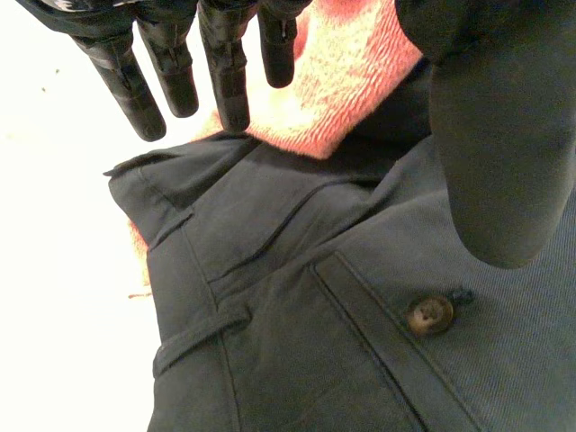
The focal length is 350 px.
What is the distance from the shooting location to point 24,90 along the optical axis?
0.551m

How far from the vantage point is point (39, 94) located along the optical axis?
0.564 m

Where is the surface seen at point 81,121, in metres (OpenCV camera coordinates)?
(-0.362, -0.170, 0.612)

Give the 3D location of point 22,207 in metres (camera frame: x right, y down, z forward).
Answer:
(-0.435, -0.019, 0.571)

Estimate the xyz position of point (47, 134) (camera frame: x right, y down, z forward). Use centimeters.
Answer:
(-40.1, -14.0, 58.0)

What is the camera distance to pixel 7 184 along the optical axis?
1.814ft

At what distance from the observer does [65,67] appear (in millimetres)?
584

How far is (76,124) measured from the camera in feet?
1.997

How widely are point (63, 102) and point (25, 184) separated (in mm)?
151

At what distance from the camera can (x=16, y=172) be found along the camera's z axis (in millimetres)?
559

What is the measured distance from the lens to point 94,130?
630mm

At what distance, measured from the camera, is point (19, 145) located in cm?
55.7

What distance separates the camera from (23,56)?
54.4cm
